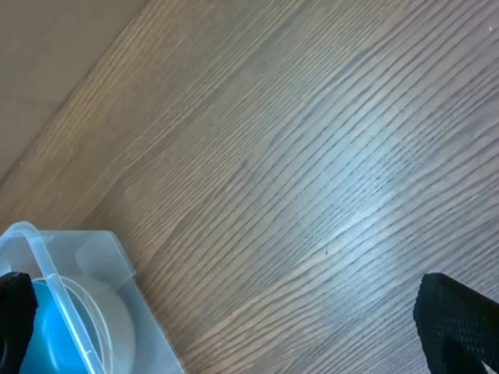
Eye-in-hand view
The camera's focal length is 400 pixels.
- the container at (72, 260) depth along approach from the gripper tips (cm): 31
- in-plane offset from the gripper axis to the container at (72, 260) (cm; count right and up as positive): (-18, -25)
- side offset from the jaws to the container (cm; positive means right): -18
